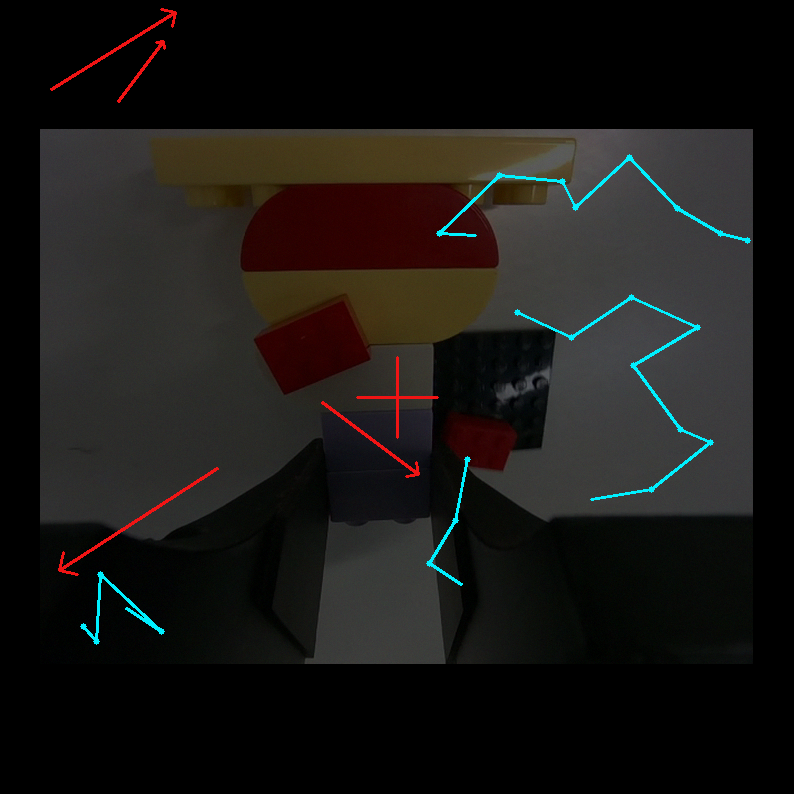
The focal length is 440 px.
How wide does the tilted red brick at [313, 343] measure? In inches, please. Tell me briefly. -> I'd estimate 0.6 in.
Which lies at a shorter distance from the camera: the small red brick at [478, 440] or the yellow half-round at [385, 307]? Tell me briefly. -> The yellow half-round is nearer.
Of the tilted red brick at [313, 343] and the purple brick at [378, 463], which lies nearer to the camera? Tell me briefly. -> The tilted red brick sits closer.
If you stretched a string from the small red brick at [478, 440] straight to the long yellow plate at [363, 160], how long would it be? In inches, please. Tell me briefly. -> 3.7 in
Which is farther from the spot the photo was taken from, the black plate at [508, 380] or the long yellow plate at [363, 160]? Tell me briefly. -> It would be the black plate.
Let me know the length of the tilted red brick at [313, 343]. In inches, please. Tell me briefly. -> About 0.9 in.
